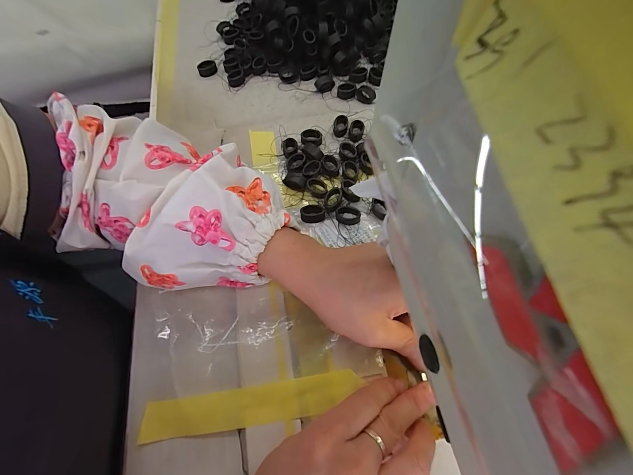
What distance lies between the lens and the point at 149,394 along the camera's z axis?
0.202m

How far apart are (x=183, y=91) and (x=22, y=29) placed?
0.469 metres

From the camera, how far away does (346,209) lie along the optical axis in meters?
0.253

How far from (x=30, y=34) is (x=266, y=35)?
0.515m

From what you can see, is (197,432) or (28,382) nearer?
(28,382)

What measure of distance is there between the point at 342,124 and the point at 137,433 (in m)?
0.305

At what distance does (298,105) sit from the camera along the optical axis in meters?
0.316

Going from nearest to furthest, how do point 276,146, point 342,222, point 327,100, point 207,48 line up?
point 342,222
point 276,146
point 327,100
point 207,48

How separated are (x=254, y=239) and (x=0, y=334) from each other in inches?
5.17

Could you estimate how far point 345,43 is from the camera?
1.066 ft

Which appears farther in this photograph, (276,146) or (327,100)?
(327,100)

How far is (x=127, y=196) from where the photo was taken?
0.183 metres

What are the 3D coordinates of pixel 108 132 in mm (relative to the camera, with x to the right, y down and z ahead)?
(-147, -74, 204)

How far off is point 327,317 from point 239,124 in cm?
22.5

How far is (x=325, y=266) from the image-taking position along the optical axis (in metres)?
0.187

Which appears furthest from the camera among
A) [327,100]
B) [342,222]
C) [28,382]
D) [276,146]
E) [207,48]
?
[207,48]

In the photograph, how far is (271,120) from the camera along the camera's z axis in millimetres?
305

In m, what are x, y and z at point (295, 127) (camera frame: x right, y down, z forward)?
(-0.021, -0.112, 0.294)

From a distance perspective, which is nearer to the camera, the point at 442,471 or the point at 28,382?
the point at 28,382

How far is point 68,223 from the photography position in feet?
0.652

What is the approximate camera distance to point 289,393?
0.656 ft

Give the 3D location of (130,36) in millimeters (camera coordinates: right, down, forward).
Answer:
(-324, -349, 503)

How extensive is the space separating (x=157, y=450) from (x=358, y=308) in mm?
166
